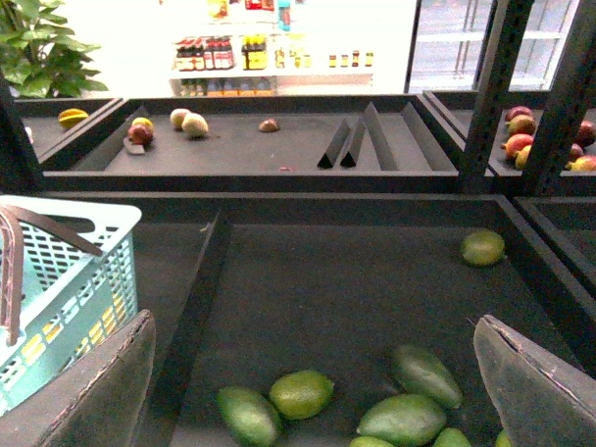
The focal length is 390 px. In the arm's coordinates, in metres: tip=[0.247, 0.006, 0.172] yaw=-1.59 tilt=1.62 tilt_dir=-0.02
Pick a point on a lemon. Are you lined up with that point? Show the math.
Lemon: pixel (300, 394)
Where the gripper would land if lowered vertically: below the image
Offset right in the image ≈ 0.004 m
Offset up in the image ≈ 0.270 m
Image right, in the arm's axes = (cos(yaw), sin(yaw)) = (cos(-1.59), sin(-1.59)) = (-0.019, -1.000)
Image up, in the arm's axes = (-sin(yaw), cos(yaw)) = (1.000, -0.019)
Move = offset right × image right + offset up × image up = 0.004 × (-0.019, -1.000) + 0.270 × (1.000, -0.019) = (0.270, -0.009) m
Goal = tip + move = (0.247, 0.006) + (0.270, -0.009) = (0.517, -0.003) m
Distance to move = √(0.270² + (-0.009)²) = 0.270 m
Lined up (within 0.02 m)? 0.270 ≥ 0.02, so no
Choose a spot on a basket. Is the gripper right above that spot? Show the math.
Basket: pixel (70, 323)
Where the gripper would land if lowered vertically: below the image
Offset right in the image ≈ -0.260 m
Offset up in the image ≈ 0.274 m
Image right, in the arm's axes = (cos(yaw), sin(yaw)) = (cos(-1.59), sin(-1.59)) = (-0.019, -1.000)
Image up, in the arm's axes = (-sin(yaw), cos(yaw)) = (1.000, -0.019)
Move = offset right × image right + offset up × image up = -0.260 × (-0.019, -1.000) + 0.274 × (1.000, -0.019) = (0.279, 0.255) m
Goal = tip + move = (0.247, 0.006) + (0.279, 0.255) = (0.526, 0.261) m
Distance to move = √(0.279² + 0.255²) = 0.378 m
Lined up (within 0.02 m)? 0.378 ≥ 0.02, so no
